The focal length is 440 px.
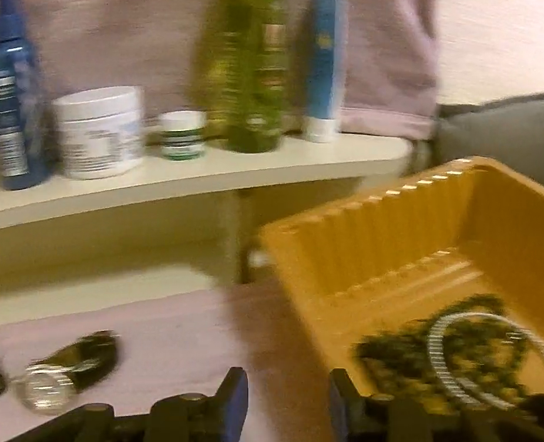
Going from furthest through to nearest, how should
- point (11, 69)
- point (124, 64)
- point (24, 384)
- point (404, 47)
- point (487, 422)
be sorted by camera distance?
point (404, 47), point (124, 64), point (11, 69), point (24, 384), point (487, 422)

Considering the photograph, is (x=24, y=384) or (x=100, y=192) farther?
(x=100, y=192)

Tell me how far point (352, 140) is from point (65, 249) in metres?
0.269

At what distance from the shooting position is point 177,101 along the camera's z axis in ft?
1.102

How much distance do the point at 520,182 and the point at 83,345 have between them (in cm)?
32.1

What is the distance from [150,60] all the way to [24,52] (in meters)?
0.100

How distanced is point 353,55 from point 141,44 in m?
0.180

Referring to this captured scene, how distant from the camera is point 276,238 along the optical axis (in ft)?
0.968

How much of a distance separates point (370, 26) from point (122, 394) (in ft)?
1.138

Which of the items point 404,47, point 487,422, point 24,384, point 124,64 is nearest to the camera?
point 487,422

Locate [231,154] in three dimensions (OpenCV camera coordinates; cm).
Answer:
(-3.0, -5.0, 32.9)

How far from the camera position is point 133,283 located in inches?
13.52

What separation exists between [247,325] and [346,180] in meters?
0.192

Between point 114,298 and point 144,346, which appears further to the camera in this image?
point 114,298

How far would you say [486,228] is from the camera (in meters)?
0.330

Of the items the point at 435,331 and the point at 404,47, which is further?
the point at 404,47

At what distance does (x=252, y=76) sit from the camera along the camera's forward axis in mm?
307

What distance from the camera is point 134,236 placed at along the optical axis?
38.1cm

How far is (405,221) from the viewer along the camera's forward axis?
0.324m

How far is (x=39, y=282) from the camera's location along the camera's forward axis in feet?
1.114

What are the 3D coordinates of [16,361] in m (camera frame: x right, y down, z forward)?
(-0.172, 0.088, 0.248)

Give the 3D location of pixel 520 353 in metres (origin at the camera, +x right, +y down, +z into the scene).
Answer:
(0.151, 0.077, 0.228)

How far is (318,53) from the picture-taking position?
33.8 cm
